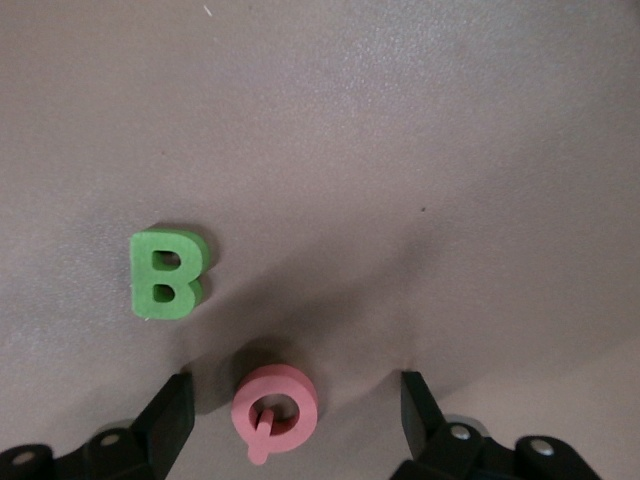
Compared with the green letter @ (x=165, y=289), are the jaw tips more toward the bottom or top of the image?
Bottom.

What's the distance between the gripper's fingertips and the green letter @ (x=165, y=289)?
Around 6.7 centimetres.

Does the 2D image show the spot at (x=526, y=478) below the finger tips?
Yes.

